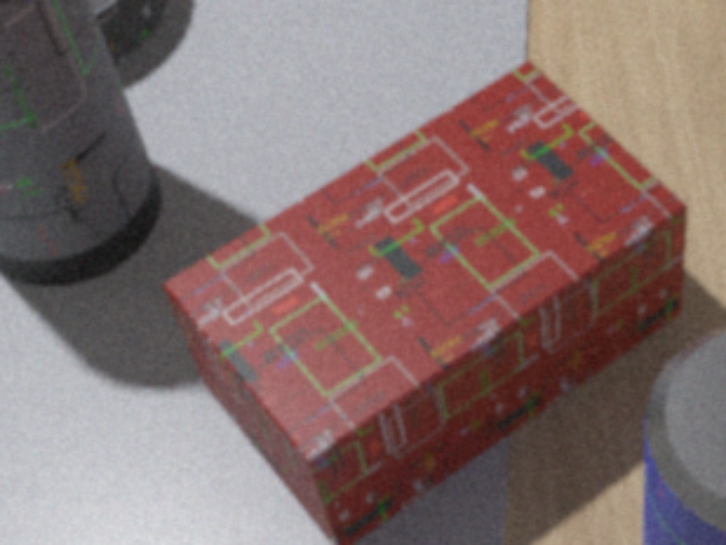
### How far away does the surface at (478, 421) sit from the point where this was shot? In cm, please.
Approximately 46.0 cm.

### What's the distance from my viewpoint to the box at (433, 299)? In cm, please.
It's roughly 44.2 cm from the lens.

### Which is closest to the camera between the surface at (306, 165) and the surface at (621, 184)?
The surface at (621, 184), by the look of it.

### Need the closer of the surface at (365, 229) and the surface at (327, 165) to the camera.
The surface at (365, 229) is in front.

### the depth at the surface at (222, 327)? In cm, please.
It's roughly 44.6 cm from the lens.

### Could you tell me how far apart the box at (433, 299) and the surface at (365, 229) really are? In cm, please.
About 3.2 cm apart.

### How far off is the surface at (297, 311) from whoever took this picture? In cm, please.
Depth: 44.6 cm.

